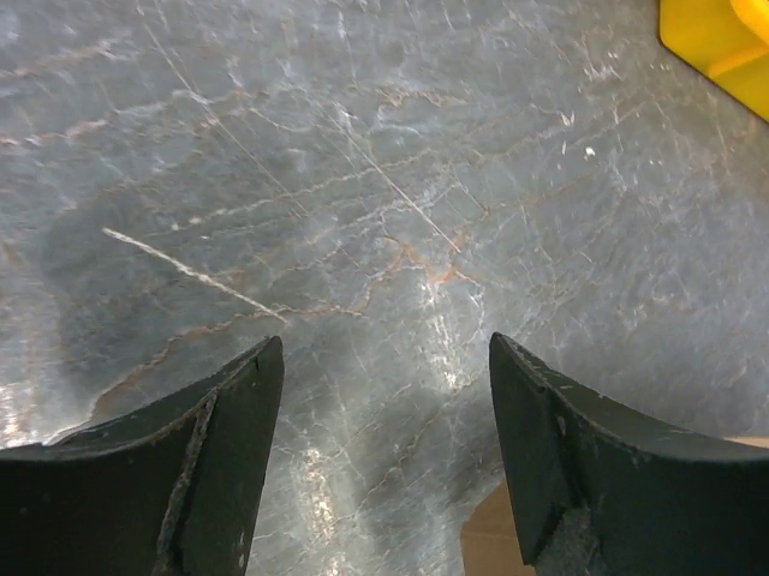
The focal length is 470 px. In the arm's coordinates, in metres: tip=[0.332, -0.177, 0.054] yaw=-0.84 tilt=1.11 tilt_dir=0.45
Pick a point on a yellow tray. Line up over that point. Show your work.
Yellow tray: pixel (719, 36)
Going straight down, the gripper lands at: (332, 354)
Offset right in the image ≈ 0.257 m
Offset up in the image ≈ 0.212 m
Image right, in the arm's axes = (cos(yaw), sin(yaw)) = (cos(-0.84), sin(-0.84)) = (0.667, -0.745)
Image up, in the arm's axes = (-sin(yaw), cos(yaw)) = (0.745, 0.667)
Move = offset right × image right + offset up × image up = 0.257 × (0.667, -0.745) + 0.212 × (0.745, 0.667) = (0.329, -0.050) m
Target = tip + move = (0.332, -0.177) + (0.329, -0.050) = (0.661, -0.227) m
Length of the move = √(0.329² + (-0.050)²) = 0.333 m
Lined up before the move (within 0.02 m)? 0.333 ≥ 0.02, so no
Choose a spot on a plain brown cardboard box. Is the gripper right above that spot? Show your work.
Plain brown cardboard box: pixel (489, 539)
Going straight down, the gripper lands at: (332, 354)
Offset right in the image ≈ 0.064 m
Offset up in the image ≈ -0.074 m
Image right, in the arm's axes = (cos(yaw), sin(yaw)) = (cos(-0.84), sin(-0.84)) = (0.667, -0.745)
Image up, in the arm's axes = (-sin(yaw), cos(yaw)) = (0.745, 0.667)
Move = offset right × image right + offset up × image up = 0.064 × (0.667, -0.745) + (-0.074) × (0.745, 0.667) = (-0.012, -0.097) m
Target = tip + move = (0.332, -0.177) + (-0.012, -0.097) = (0.320, -0.274) m
Length of the move = √((-0.012)² + (-0.097)²) = 0.098 m
Lined up (within 0.02 m)? 0.098 ≥ 0.02, so no
